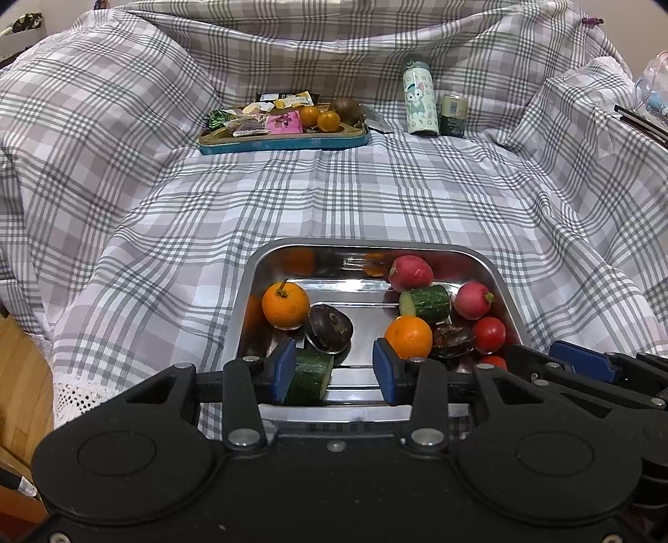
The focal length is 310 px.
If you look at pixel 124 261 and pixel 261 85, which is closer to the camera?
pixel 124 261

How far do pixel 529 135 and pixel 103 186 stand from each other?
2.584 ft

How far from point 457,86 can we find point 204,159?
0.549m

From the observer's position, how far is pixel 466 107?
0.554 m

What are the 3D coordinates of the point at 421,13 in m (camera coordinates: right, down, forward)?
(0.178, -0.550, 0.472)

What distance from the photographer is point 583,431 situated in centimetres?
4.9

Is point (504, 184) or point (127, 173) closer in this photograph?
point (127, 173)

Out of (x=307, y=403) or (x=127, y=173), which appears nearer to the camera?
(x=307, y=403)

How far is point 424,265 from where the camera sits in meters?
0.293

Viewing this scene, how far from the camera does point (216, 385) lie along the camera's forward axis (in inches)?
3.53

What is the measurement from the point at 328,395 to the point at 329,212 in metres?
0.220

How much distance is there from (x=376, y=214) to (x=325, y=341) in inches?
7.46

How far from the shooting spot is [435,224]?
0.365m

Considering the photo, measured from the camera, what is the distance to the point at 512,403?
77 mm

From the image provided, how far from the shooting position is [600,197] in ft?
1.128

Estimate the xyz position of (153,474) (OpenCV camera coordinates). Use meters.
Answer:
(-0.035, 0.038, 0.042)

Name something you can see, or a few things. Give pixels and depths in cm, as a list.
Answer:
- steel tray (272, 259): 30.6 cm
- white cartoon-print bottle (420, 98): 54.7 cm
- dark green can (453, 115): 56.1 cm
- blue tray (284, 144): 49.1 cm
- kiwi (347, 110): 50.9 cm

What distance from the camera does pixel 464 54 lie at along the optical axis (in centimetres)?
51.3
